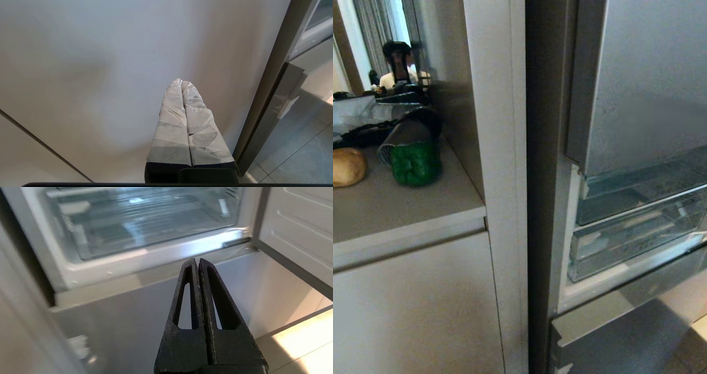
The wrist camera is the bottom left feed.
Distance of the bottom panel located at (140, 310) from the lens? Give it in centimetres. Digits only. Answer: 56.0
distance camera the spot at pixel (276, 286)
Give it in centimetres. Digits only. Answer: 79.3
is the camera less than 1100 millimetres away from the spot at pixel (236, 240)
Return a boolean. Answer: true
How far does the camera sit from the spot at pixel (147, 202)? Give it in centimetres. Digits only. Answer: 48.8
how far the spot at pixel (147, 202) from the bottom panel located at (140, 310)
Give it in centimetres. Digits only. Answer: 26.9
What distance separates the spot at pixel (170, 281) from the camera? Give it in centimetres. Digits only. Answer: 53.5
